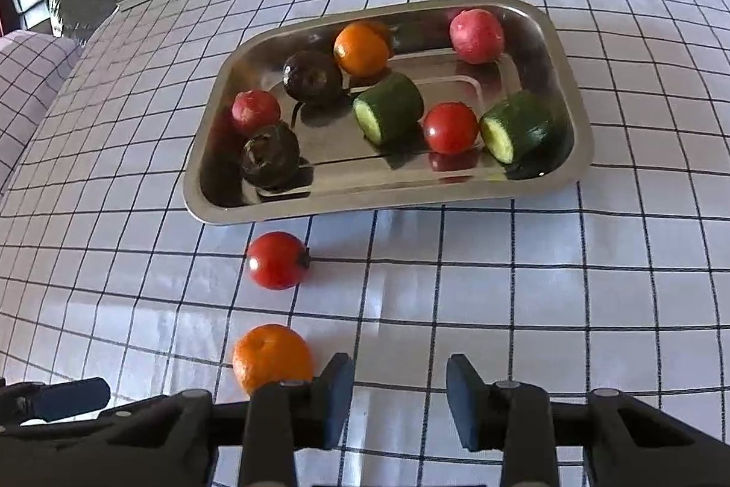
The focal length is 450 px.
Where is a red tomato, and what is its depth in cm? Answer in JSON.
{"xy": [277, 259], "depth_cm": 24.2}
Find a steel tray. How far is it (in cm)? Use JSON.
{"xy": [345, 172], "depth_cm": 29.3}
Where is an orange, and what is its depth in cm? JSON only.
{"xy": [270, 352], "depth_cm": 21.3}
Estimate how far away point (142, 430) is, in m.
0.07
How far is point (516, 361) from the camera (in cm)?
22.3
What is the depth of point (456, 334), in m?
0.23
